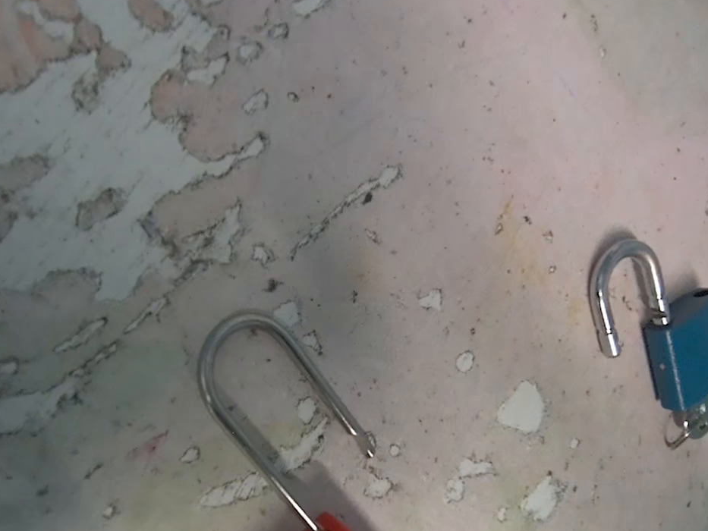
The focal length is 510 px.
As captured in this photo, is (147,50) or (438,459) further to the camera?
(438,459)

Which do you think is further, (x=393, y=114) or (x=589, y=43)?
(x=589, y=43)

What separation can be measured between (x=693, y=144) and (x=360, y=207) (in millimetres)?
159

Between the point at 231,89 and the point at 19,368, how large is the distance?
7.9 centimetres

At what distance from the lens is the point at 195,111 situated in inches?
5.16

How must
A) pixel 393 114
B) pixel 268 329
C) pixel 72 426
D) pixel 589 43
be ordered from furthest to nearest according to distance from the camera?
pixel 589 43 → pixel 393 114 → pixel 268 329 → pixel 72 426

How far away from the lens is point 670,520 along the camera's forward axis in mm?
219

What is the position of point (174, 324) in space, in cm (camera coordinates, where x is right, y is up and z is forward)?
(-4.5, -1.4, 12.5)

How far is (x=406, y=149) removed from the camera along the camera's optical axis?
0.16 metres

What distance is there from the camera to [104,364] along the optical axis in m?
0.12

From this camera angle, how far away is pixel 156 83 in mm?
127

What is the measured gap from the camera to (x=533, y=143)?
18.3 cm

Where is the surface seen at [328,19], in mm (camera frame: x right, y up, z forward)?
(-7, 59, 149)

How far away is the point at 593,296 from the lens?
0.638 feet

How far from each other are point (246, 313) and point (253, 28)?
0.217 ft

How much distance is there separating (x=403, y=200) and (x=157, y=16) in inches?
2.97

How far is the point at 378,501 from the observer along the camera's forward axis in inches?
5.87

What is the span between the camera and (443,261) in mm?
164

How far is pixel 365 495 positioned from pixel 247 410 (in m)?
0.05

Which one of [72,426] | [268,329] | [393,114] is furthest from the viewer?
[393,114]

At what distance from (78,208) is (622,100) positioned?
18.8 centimetres

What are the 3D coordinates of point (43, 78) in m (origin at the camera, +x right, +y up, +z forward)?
(-0.067, 0.036, 0.116)

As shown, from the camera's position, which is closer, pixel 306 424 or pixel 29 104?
pixel 29 104
